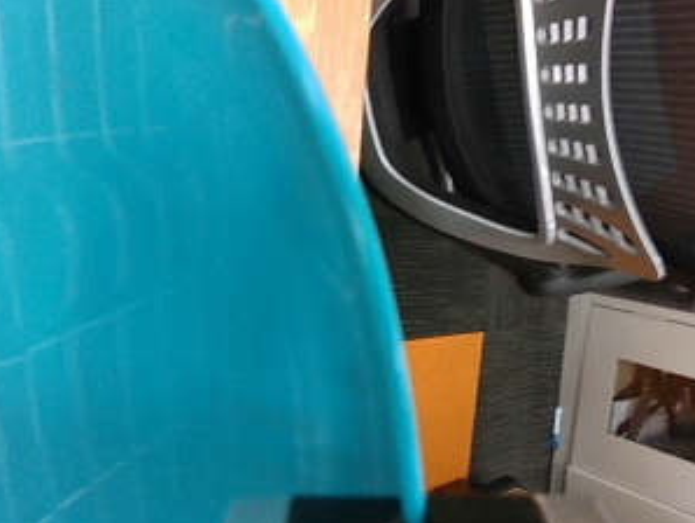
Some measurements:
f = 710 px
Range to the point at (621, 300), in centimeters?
180.9 centimeters
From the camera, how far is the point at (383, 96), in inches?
35.2 inches
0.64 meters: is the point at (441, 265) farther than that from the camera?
yes
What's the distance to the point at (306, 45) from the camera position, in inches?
14.7 inches
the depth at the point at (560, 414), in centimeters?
193.8 centimeters
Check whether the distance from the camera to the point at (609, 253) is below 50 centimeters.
no
